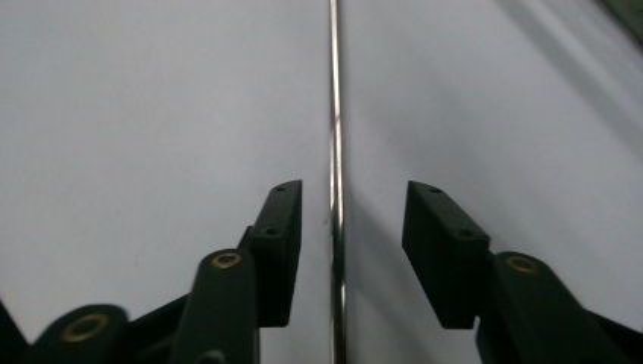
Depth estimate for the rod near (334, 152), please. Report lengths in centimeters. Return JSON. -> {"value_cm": 13.1}
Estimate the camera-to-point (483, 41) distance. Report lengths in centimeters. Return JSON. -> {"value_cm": 13.4}
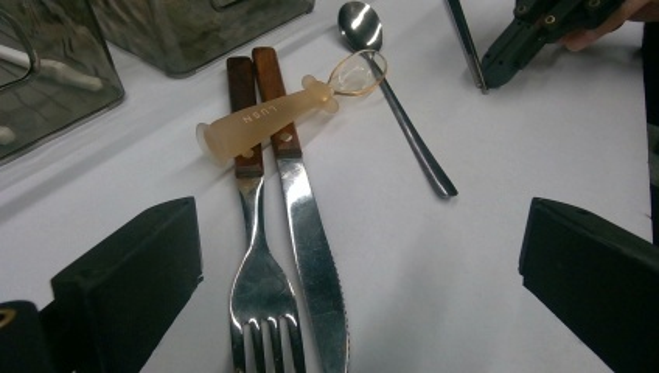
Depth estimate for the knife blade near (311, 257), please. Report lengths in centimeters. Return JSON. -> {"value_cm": 13.8}
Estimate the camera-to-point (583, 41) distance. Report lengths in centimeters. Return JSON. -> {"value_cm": 22.4}
